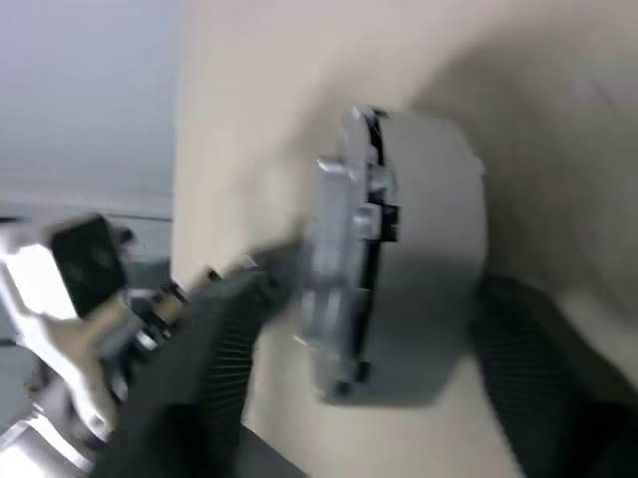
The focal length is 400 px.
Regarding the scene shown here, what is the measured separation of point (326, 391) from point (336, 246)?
0.036 m

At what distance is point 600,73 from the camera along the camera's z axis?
9.4 cm

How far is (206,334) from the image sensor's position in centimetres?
7.0

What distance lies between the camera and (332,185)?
9.9cm

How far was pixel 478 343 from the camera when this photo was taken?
3.49 inches

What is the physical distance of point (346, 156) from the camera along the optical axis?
4.00 inches

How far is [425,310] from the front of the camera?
0.086m

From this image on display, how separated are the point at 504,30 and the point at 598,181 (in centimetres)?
5.7

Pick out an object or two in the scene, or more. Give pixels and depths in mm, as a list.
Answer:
- motor housing (432, 256): 83 mm

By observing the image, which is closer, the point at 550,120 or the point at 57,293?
the point at 550,120

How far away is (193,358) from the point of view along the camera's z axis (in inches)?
2.58

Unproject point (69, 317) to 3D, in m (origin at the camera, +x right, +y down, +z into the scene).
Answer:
(-0.109, 0.035, 0.176)

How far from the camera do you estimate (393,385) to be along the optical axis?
0.304ft

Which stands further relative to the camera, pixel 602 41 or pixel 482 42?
pixel 482 42

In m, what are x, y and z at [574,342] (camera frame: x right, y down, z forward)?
(0.045, 0.018, 0.068)

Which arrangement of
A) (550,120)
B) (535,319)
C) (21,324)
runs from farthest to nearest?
(21,324) → (550,120) → (535,319)

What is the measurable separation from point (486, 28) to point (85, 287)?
0.188 metres

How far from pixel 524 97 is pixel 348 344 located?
0.283ft
